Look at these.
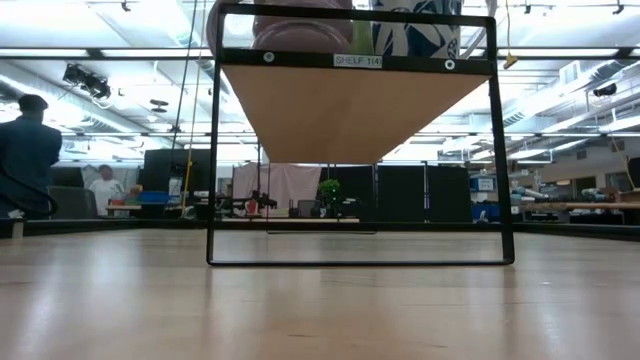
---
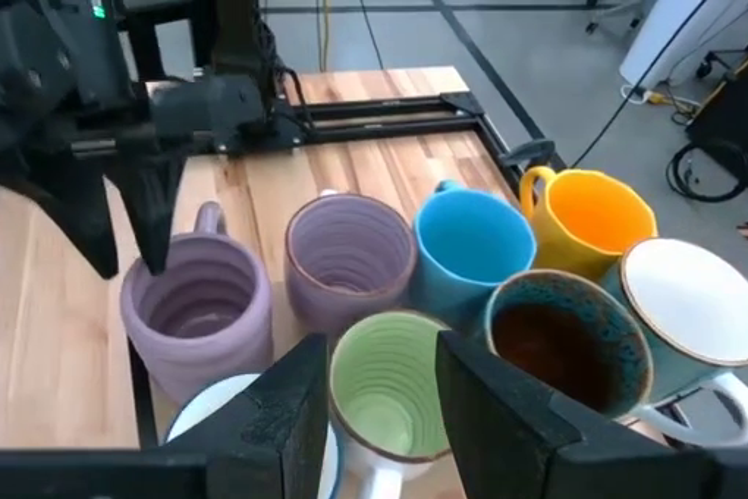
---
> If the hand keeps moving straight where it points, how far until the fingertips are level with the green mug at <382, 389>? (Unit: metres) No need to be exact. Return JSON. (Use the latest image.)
{"value_m": 0.17}
